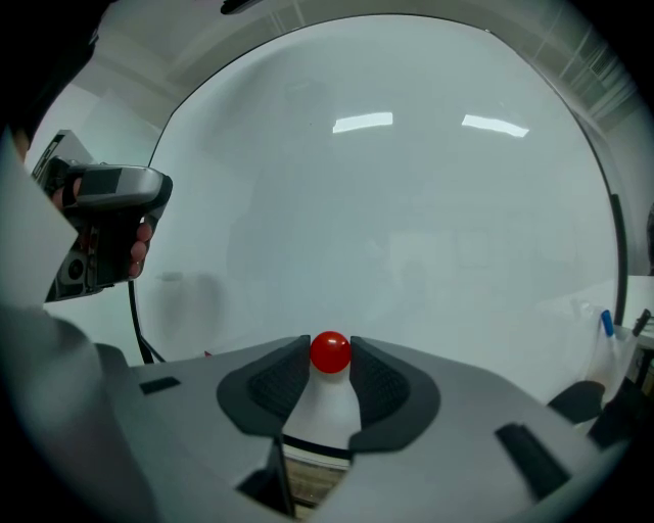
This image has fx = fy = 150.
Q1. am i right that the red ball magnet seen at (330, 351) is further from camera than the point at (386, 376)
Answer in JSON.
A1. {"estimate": true}

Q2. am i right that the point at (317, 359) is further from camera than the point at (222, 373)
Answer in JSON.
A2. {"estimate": true}

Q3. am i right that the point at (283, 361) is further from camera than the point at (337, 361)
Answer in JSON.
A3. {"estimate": false}

